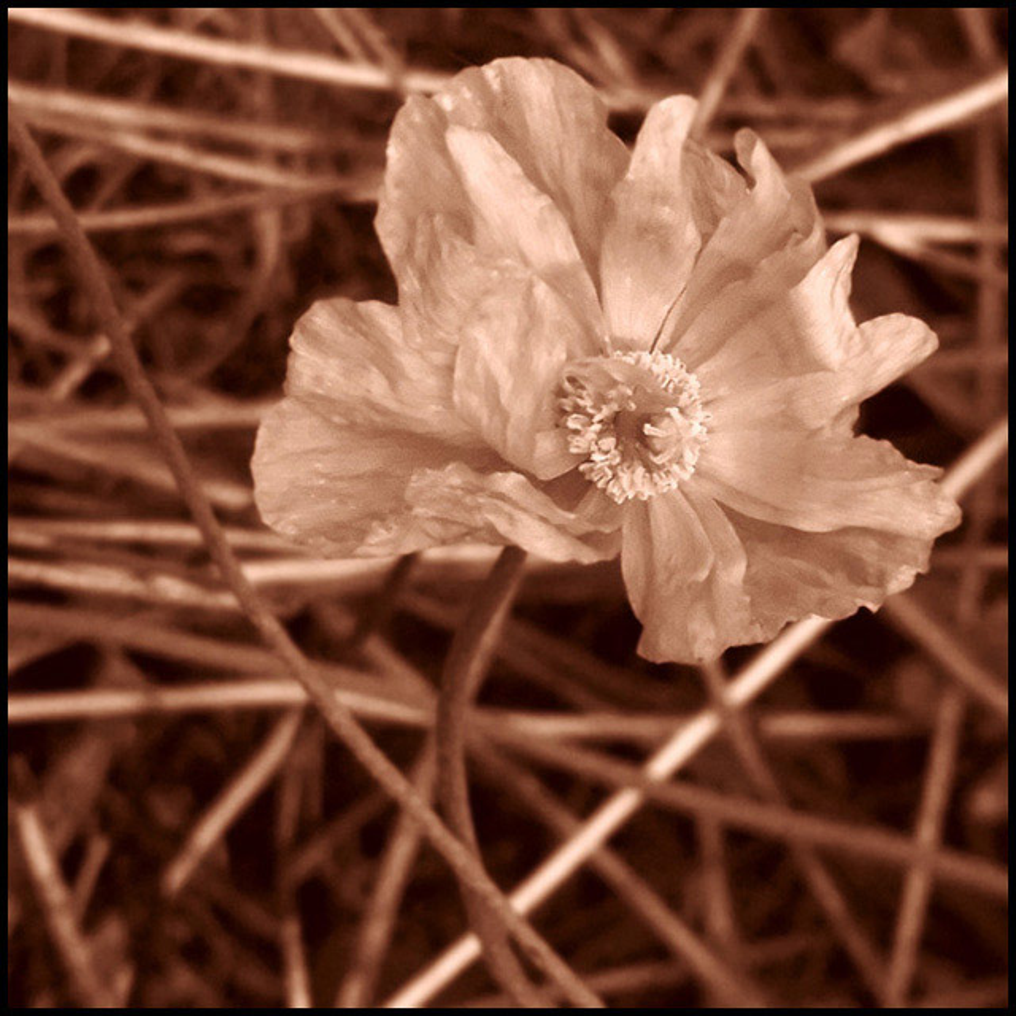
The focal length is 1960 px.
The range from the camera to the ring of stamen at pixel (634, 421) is 21.3 centimeters.
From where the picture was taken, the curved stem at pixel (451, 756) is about 22.1 centimeters away.
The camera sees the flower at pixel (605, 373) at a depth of 21.2 centimeters.
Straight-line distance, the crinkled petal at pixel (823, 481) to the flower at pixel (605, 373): 2.6 centimeters.
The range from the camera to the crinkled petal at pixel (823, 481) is 20.5 centimeters.
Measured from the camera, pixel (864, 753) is 33.0 centimeters away.
